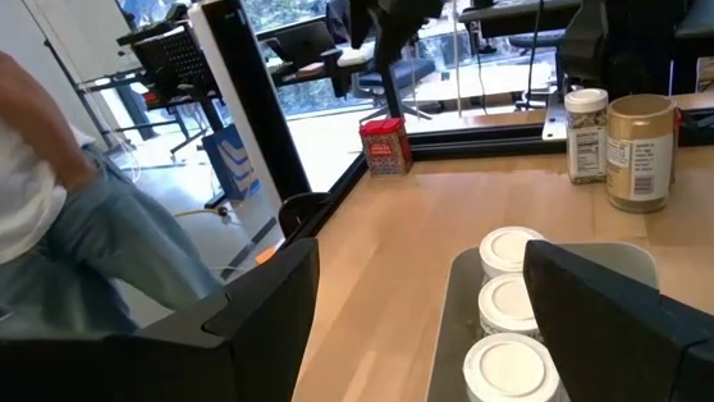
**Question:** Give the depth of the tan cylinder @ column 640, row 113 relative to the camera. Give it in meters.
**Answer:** 0.419

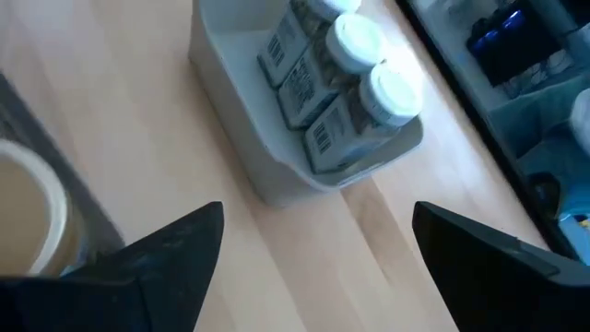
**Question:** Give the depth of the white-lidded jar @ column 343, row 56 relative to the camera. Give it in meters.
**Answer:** 0.205

